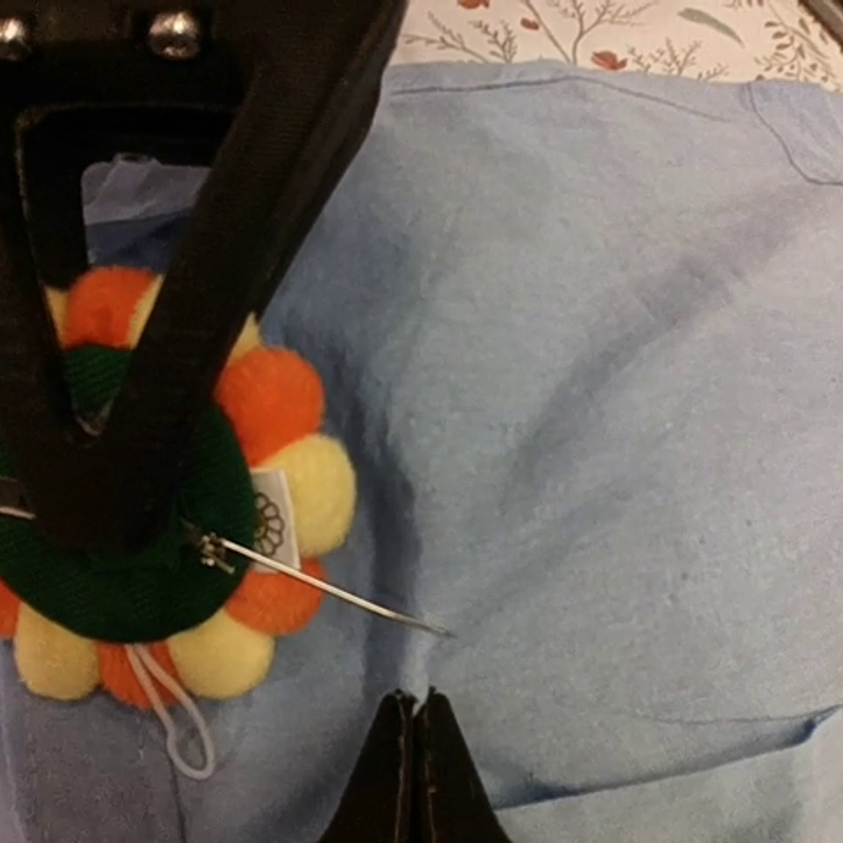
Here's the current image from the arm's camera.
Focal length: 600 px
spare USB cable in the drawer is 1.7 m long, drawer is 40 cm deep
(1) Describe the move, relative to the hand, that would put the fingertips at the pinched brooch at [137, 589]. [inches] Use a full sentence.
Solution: Along the gripper's own axes, the pinched brooch at [137, 589] is offset from the fingertips by 1.5 in to the left, 1.3 in up and 0.2 in back.
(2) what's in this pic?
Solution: A plush flower-shaped item with a metal pin on its back, on or just above a piece of fabric, with black gripper parts in view.
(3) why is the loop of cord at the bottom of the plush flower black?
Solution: It's not black, it's white.
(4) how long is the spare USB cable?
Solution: 1.7 m
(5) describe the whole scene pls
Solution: A light blue garment-like cloth with seams and creases fills most of the view, and a cream fabric with a plant print shows along the top. On the left is a plush flower with orange and yellow petals, a green back and an open metal pin. A black V-shaped frame covers part of the flower, and dark pointed gripper tips show at the bottom.
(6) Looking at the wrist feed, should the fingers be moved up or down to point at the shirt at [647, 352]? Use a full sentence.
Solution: Per the wrist feed, pointing the jaws at the shirt at [647, 352] needs a move up.
